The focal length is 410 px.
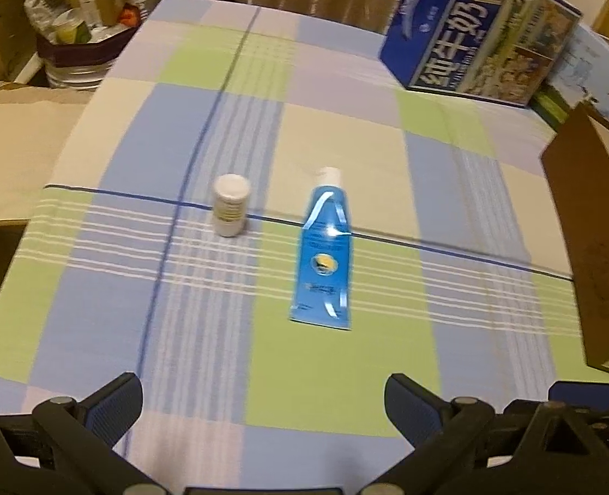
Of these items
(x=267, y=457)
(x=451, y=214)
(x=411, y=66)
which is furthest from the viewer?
(x=411, y=66)

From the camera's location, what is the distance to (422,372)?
29.5 centimetres

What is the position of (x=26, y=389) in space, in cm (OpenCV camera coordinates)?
(-18.1, 9.1, 21.0)

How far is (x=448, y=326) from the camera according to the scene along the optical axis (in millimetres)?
326

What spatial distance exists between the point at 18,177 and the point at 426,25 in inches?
28.71

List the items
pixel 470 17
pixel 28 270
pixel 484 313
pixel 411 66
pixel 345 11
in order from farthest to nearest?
pixel 345 11, pixel 411 66, pixel 470 17, pixel 484 313, pixel 28 270

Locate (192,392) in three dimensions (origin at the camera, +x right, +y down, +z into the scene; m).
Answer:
(-0.071, 0.093, 0.244)

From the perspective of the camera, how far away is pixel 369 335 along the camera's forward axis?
0.992 feet

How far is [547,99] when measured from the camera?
616 millimetres

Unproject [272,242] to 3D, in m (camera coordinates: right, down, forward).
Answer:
(-0.026, -0.004, 0.330)

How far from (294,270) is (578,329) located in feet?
1.06

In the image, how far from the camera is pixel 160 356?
25.2cm

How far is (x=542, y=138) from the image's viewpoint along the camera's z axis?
59.0 cm

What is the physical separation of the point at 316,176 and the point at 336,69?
0.22 metres

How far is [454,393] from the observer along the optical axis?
0.951 ft

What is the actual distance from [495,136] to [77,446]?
60.8 centimetres

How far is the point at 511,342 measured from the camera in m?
0.33

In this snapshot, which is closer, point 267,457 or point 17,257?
point 267,457

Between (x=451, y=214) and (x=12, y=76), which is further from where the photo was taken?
(x=12, y=76)

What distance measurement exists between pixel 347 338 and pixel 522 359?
0.17 metres

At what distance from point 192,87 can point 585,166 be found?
49.0 centimetres

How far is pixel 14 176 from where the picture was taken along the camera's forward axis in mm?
621

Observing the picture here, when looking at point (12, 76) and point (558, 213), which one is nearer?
point (558, 213)
